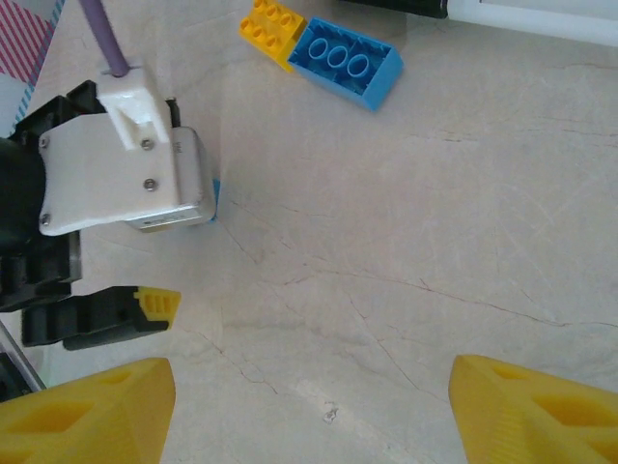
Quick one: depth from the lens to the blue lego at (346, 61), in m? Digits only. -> 0.218
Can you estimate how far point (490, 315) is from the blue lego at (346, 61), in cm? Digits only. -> 15.7
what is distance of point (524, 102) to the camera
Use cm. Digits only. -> 18.6
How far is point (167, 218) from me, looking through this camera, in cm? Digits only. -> 18.4
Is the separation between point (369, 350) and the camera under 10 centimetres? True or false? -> false
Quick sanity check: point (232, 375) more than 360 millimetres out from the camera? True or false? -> false
